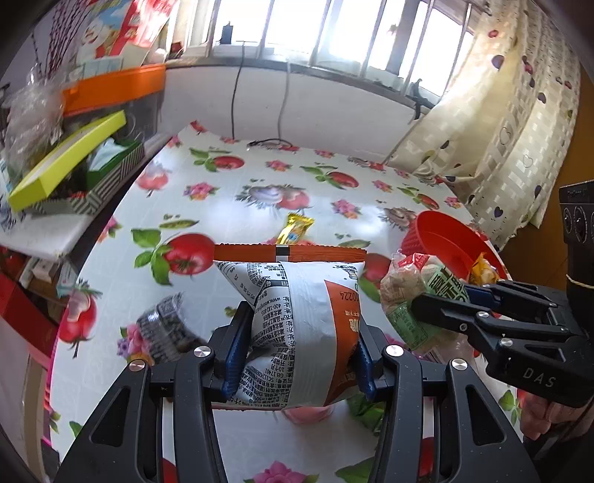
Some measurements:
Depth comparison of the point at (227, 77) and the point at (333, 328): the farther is the point at (227, 77).
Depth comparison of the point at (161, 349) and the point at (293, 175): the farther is the point at (293, 175).
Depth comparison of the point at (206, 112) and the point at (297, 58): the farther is the point at (206, 112).
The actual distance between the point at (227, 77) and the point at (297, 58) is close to 19 cm.
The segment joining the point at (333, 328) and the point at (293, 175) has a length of 39 cm.
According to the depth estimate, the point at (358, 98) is 52 cm from the camera.
